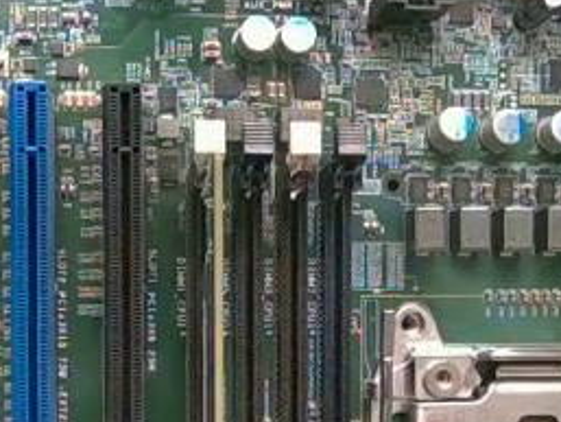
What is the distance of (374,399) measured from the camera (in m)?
0.199

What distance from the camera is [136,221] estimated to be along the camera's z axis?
0.193 m

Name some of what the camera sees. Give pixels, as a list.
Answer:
- ram (221, 392)

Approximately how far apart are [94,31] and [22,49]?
0.056ft

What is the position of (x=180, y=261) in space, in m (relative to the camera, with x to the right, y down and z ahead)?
(-0.023, 0.012, 0.199)

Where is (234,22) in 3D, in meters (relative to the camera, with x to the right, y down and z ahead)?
(-0.011, -0.043, 0.208)

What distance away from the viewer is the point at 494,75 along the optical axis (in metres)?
0.218

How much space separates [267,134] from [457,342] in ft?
0.224

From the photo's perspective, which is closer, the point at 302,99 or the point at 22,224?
the point at 22,224

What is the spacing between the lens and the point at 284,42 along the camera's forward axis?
0.660 ft

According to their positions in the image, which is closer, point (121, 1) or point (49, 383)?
point (49, 383)

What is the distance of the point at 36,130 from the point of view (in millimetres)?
190

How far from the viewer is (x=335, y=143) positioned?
0.645 feet

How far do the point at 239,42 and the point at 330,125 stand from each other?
0.094 ft

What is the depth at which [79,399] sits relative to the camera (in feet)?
0.627

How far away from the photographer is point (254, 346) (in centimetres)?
19.7
